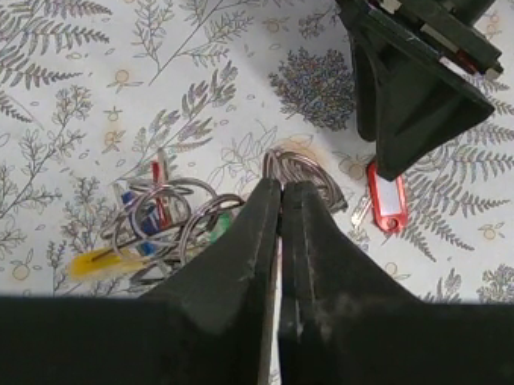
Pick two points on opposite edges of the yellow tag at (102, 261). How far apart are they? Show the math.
Actual span: about 4.4 cm
Endpoints: (69, 266), (143, 257)
Apparent span = sqrt((143 - 69)^2 + (266 - 257)^2) = 75 px
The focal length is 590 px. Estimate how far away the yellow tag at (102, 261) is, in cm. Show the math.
Distance = focal length * actual span / apparent span = 590 * 4.4 / 75 = 34.6 cm
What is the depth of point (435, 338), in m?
0.032
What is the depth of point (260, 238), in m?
0.100
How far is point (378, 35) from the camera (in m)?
0.289
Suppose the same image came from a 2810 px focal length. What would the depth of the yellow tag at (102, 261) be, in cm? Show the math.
Distance = focal length * actual span / apparent span = 2810 * 4.4 / 75 = 164.9 cm
